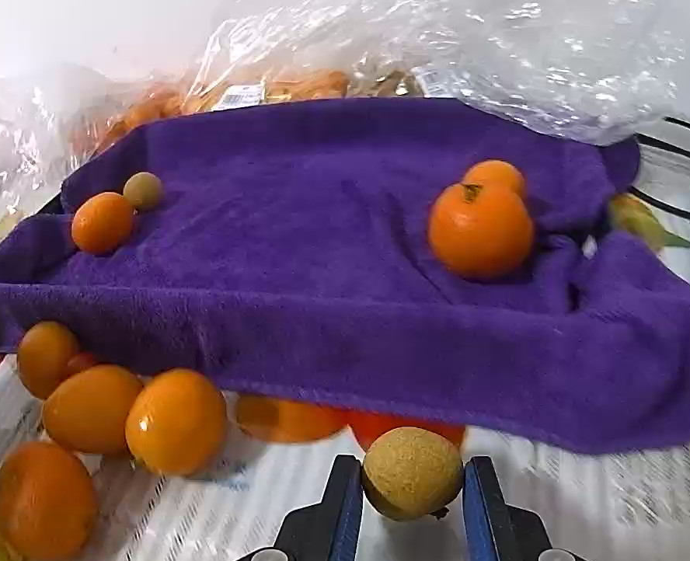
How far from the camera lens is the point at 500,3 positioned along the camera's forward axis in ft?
0.96

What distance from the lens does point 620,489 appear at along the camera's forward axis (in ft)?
0.38

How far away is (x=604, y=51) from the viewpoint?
24.7cm

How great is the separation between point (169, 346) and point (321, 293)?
6.7cm

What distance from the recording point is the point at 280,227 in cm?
25.0

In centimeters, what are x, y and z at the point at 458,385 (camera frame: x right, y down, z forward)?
(3.4, 3.1, 13.8)

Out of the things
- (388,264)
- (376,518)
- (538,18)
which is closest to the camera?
(376,518)

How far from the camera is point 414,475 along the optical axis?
0.10 meters

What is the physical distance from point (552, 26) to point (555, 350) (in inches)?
10.08

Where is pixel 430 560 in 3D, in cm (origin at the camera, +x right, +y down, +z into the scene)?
(2.2, 7.5, 11.1)

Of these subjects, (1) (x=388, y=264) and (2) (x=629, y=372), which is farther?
(1) (x=388, y=264)

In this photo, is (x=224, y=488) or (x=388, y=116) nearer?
(x=224, y=488)

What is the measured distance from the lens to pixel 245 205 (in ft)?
0.91

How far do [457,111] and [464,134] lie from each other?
0.02 meters

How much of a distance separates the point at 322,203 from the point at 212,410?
5.82 inches

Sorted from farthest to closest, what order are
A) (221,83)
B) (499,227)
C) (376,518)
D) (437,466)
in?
(221,83)
(499,227)
(376,518)
(437,466)

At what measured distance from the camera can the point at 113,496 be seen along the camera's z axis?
0.468ft

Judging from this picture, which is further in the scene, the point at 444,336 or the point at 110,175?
the point at 110,175

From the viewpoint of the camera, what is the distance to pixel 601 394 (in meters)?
0.12

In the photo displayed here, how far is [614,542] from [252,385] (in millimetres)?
130

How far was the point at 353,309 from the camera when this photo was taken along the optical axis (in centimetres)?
14.1

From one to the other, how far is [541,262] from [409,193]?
92 millimetres

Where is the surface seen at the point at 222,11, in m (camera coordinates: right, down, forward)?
(-0.128, -0.269, 0.412)
